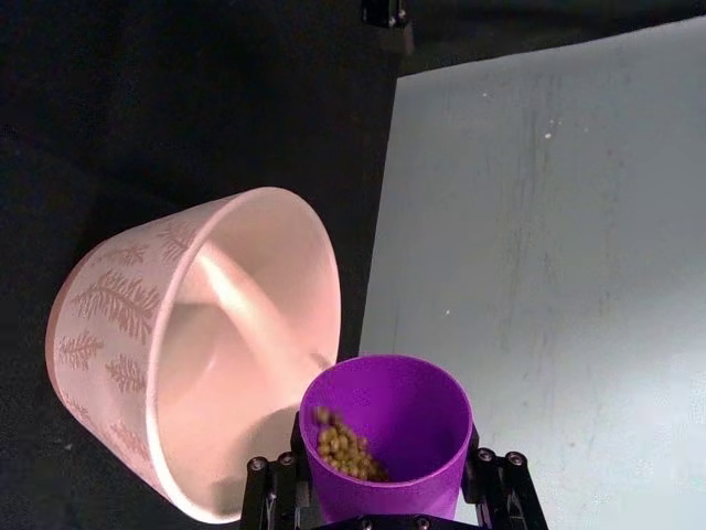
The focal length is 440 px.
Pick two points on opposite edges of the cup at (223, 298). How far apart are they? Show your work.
True span ≈ 12.0 cm
Edge pixels: (114, 451), (297, 197)
Span in pixels = √((297 − 114)² + (451 − 197)²) = 313 px
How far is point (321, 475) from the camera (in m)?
0.13
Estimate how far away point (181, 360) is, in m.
0.23
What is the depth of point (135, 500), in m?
0.22
